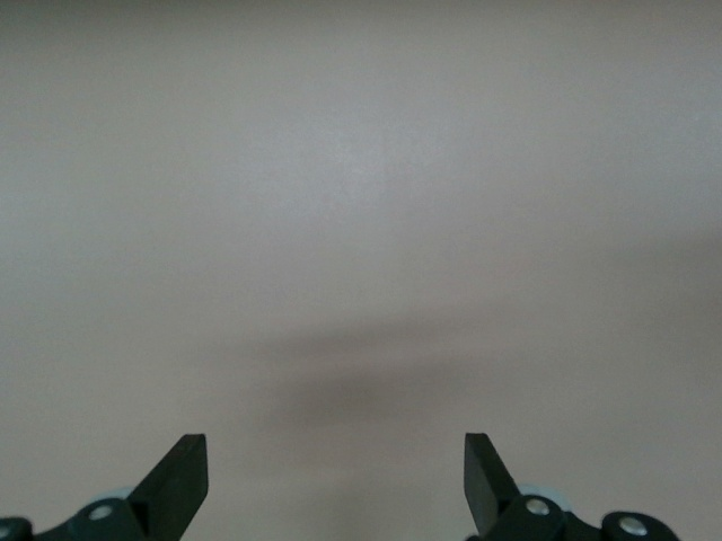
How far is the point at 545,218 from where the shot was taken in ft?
1.903

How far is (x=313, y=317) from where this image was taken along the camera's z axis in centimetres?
59.5

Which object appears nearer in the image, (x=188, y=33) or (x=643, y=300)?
(x=188, y=33)

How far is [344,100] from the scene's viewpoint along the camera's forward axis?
1.841 ft

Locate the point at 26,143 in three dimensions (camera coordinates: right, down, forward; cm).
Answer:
(-44.1, -17.2, 56.5)

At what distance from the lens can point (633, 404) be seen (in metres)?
0.610

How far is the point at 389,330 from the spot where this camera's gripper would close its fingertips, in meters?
0.435

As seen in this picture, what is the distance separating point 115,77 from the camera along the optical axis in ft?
1.825

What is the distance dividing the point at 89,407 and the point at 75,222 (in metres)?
0.257

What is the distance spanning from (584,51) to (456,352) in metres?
0.426

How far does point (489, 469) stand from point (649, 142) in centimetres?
60.5

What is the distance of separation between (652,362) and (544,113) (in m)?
0.374

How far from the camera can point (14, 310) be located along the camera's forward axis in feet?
1.938

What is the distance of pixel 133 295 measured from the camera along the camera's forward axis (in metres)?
0.590

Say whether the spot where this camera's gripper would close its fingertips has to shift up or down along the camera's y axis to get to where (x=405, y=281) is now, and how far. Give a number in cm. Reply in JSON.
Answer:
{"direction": "up", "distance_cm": 5.4}

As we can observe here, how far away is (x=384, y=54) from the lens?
1.820 ft

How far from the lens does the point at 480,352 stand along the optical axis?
0.600 metres

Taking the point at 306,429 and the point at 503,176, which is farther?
the point at 306,429

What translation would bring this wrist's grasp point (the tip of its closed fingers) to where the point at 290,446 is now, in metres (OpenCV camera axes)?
(-0.094, 0.180, 0.451)

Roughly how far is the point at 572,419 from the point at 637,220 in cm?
28.9

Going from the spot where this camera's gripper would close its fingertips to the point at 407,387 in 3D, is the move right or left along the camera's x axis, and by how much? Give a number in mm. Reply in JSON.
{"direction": "right", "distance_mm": 70}

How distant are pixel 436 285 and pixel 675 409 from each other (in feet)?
1.263

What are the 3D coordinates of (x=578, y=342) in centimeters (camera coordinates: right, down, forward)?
(29.4, 9.2, 59.9)

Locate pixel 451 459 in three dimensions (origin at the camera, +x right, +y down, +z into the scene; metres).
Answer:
(0.124, 0.261, 0.618)
